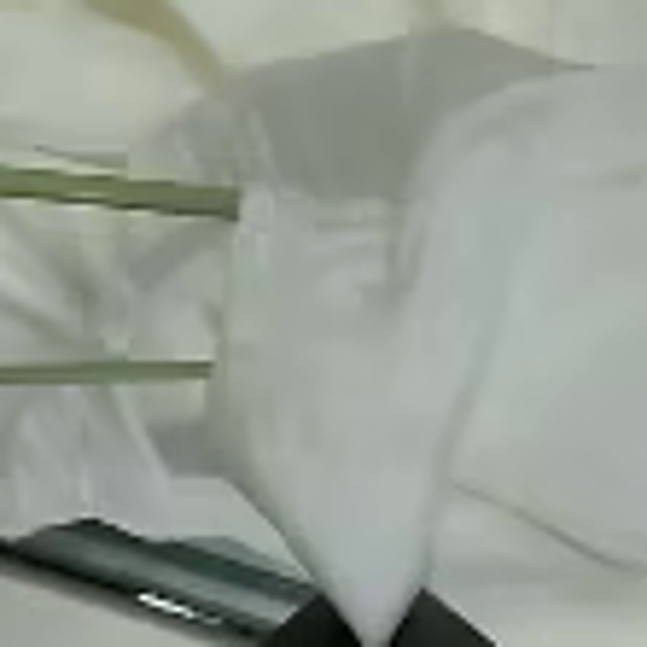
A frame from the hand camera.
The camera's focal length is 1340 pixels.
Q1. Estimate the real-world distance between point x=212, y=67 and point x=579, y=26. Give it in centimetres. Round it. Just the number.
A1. 12

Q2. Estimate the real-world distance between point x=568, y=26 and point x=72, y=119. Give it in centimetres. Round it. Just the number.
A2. 16

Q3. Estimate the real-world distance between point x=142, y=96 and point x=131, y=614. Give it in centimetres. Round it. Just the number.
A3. 20

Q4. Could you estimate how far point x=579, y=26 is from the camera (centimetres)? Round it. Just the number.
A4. 44

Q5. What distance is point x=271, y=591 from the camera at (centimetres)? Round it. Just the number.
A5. 49

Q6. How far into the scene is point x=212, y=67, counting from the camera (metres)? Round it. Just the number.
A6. 0.42

